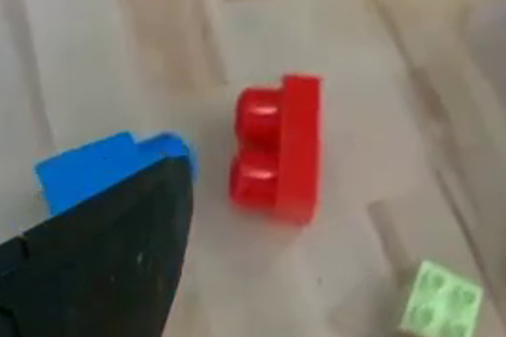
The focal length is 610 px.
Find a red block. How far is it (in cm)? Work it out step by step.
Pixel: (278, 113)
Opposite edges: (271, 215), (284, 77)
Size in pixels = sqrt((284 - 271)^2 + (215 - 77)^2) = 139 px
Real size: about 6.3 cm
Distance = focal length * real size / size in pixels = 610 * 6.3 / 139 = 27.6 cm
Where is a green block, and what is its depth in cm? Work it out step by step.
Pixel: (445, 302)
Opposite edges: (409, 296), (476, 320)
Size in pixels = sqrt((476 - 409)^2 + (320 - 296)^2) = 71 px
Real size: about 3.2 cm
Distance = focal length * real size / size in pixels = 610 * 3.2 / 71 = 27.5 cm
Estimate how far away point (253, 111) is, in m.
0.28
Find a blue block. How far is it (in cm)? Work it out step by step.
Pixel: (98, 163)
Opposite edges: (42, 187), (186, 144)
Size in pixels = sqrt((186 - 42)^2 + (187 - 144)^2) = 150 px
Real size: about 5.8 cm
Distance = focal length * real size / size in pixels = 610 * 5.8 / 150 = 23.6 cm
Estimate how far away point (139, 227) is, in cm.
8.3
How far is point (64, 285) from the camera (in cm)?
6.5
